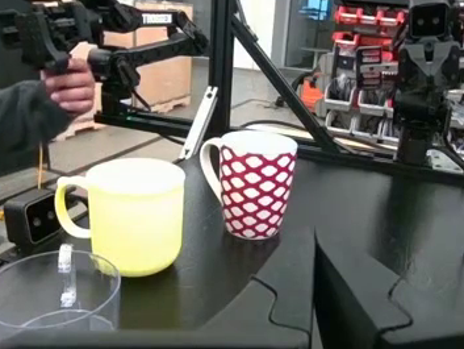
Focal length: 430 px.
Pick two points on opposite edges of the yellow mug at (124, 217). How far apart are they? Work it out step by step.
Physical size ≈ 12.4 cm
Edges: (58, 217), (182, 217)
Size in the image = 182 − 58 = 124 px
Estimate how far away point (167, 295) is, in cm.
37.9
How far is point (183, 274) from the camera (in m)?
0.411
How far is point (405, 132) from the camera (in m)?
0.720
